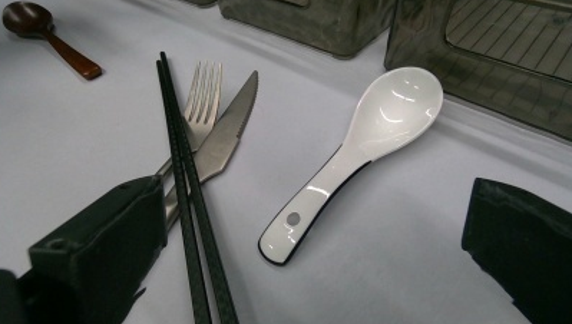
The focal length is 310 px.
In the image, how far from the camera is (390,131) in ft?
0.545

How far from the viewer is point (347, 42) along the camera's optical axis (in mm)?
221

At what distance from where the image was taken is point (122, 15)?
0.328 meters

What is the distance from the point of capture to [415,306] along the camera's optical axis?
120 mm

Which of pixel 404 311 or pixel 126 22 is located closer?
pixel 404 311

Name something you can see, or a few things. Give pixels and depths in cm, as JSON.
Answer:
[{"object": "shiny white spoon", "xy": [366, 146], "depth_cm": 16.1}, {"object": "silver fork", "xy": [201, 112], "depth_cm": 19.9}]

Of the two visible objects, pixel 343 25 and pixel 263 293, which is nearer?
pixel 263 293

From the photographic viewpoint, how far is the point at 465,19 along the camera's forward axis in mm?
250

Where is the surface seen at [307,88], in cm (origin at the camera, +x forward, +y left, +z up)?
(21.4, -1.5, 5.1)

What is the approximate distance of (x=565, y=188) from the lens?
14.7cm

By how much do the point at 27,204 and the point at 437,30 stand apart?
250 millimetres

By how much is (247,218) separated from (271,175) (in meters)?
0.028

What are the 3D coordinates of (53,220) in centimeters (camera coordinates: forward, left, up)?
(16.3, 12.4, -3.1)

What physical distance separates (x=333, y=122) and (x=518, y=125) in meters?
0.102

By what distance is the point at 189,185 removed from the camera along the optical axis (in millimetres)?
163

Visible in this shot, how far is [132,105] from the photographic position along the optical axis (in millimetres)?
222

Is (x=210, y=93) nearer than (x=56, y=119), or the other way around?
(x=210, y=93)

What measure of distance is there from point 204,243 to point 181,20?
0.816 ft
